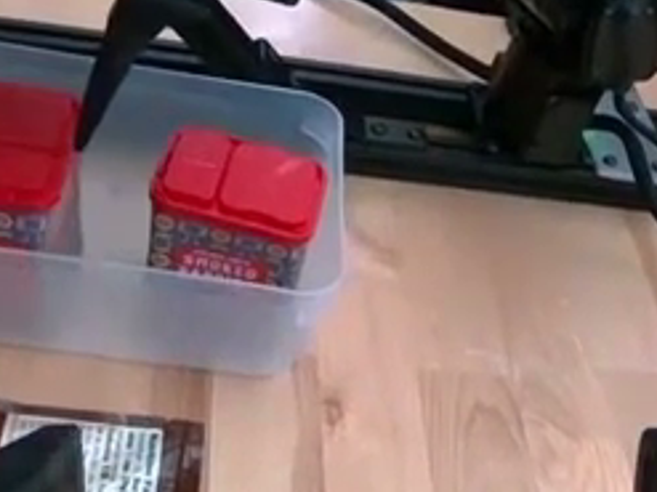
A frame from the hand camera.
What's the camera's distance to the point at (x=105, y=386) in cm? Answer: The camera is 35.7 centimeters from the point at (x=105, y=386).
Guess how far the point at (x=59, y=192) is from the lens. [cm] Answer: 32.0 centimeters.
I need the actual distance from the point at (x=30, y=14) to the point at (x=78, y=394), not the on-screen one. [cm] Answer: It comes to 27.1 centimeters.
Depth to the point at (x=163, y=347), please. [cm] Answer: Estimated at 35.6 centimeters.
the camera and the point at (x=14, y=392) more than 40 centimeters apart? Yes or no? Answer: no
